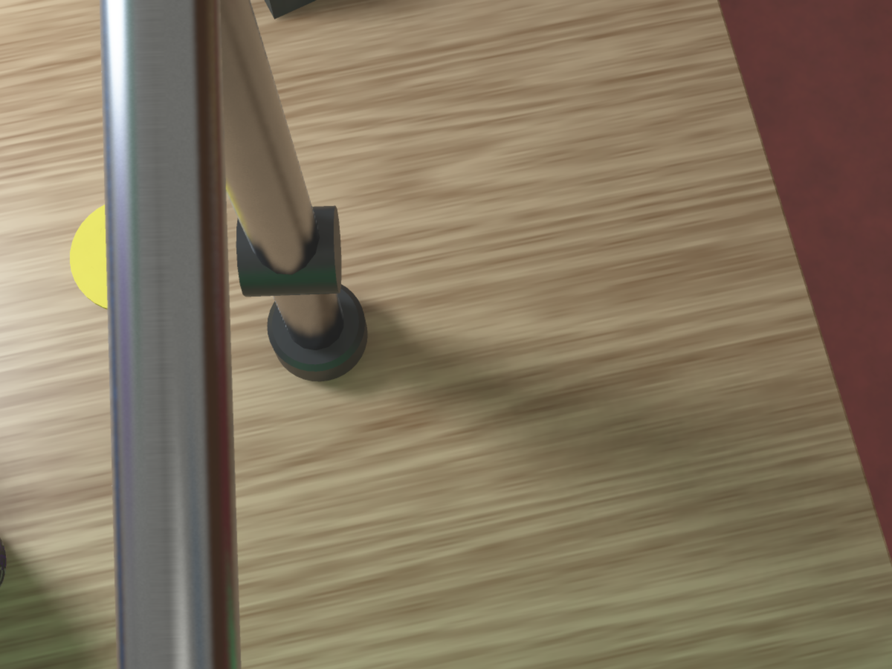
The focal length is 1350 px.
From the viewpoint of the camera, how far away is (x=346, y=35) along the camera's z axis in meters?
1.06

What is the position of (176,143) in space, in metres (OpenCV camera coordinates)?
(-0.087, -0.062, 0.437)

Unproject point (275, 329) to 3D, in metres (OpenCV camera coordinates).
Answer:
(-0.120, -0.003, 0.949)

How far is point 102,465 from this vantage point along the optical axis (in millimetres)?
958

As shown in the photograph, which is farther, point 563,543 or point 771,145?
point 771,145

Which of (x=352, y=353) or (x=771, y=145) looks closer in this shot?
(x=352, y=353)

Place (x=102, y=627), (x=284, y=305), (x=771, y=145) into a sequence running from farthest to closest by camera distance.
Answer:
(x=771, y=145) > (x=102, y=627) > (x=284, y=305)

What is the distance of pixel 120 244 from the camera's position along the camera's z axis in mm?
436

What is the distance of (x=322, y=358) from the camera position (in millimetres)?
942

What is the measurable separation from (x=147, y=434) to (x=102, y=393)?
1.853 feet

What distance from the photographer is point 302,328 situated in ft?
2.94

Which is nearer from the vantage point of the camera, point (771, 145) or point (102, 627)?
point (102, 627)

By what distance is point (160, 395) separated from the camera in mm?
430

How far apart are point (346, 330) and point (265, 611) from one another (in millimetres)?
201

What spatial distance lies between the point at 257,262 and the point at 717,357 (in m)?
0.36

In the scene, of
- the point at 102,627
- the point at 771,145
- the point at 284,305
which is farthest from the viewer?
the point at 771,145

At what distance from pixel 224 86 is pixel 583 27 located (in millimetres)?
553

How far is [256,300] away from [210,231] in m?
0.55

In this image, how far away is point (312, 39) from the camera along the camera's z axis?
41.54 inches

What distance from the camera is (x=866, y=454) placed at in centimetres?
185.2

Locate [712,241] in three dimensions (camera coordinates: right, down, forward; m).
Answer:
(0.198, -0.069, 1.001)

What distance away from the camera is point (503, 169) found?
102.0cm

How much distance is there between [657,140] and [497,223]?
13.9 cm
